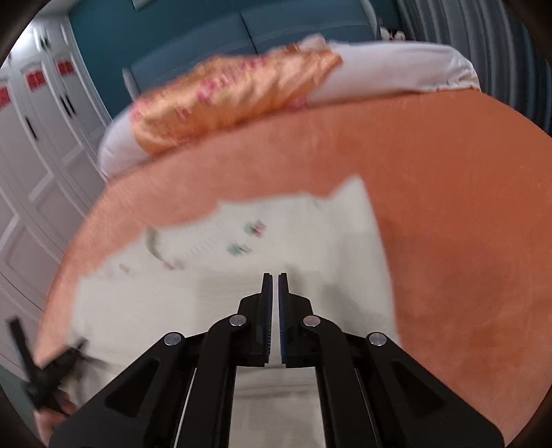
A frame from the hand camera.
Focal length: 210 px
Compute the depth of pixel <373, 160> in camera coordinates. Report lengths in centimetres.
approximately 29.4 cm
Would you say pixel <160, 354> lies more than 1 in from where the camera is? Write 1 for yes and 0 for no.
1
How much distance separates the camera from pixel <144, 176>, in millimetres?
approximately 612 mm
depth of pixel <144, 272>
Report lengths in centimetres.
approximately 26.5 cm
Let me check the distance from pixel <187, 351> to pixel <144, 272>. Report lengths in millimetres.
approximately 258 mm
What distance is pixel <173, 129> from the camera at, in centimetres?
approximately 61.8 cm
